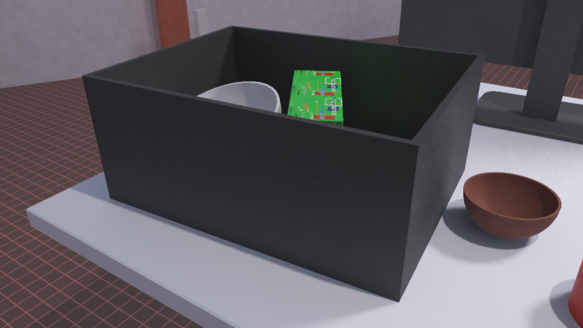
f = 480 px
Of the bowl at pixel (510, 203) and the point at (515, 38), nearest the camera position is the bowl at pixel (510, 203).
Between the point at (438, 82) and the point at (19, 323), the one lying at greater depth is the point at (19, 323).
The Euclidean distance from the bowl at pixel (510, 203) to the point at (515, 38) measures 14.5 inches.
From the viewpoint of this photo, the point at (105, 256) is 21.3 inches away.
